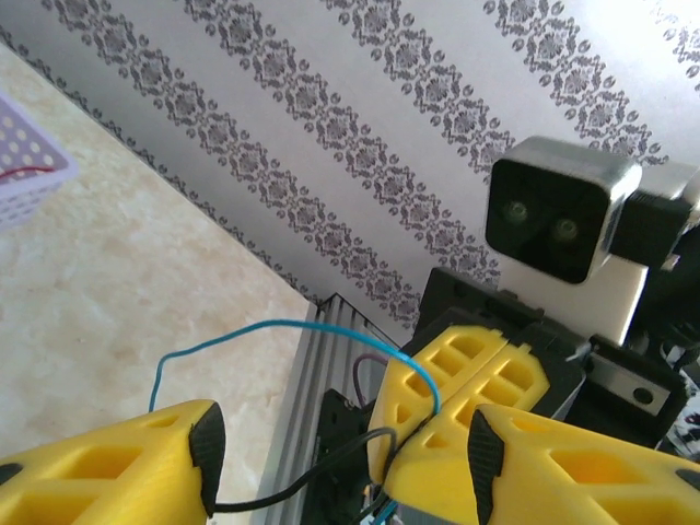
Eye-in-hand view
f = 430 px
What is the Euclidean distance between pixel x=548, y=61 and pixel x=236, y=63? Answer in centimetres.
41.1 cm
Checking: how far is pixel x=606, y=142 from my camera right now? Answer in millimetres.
588 mm
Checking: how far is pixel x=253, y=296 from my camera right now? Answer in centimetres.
57.8 cm
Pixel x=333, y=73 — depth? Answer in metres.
0.579 m
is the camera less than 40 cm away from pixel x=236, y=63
no
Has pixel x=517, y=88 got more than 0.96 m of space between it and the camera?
no
